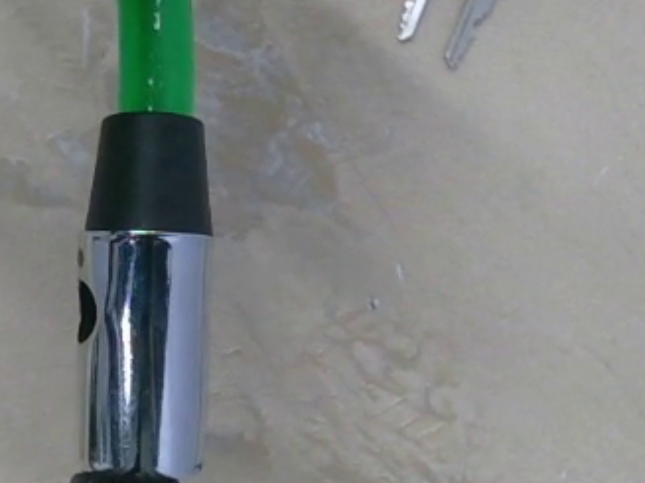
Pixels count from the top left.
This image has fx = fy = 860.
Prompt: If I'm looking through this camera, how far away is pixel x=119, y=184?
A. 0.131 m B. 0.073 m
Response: A. 0.131 m

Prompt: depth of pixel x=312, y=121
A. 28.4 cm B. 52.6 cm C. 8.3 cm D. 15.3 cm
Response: A. 28.4 cm

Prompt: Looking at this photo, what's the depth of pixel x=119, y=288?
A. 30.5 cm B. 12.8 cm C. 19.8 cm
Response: B. 12.8 cm

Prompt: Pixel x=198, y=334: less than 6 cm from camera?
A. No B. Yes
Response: A. No

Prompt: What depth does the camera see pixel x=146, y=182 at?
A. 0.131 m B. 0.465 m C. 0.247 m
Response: A. 0.131 m

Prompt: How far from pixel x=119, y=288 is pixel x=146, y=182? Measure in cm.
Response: 1.7 cm.

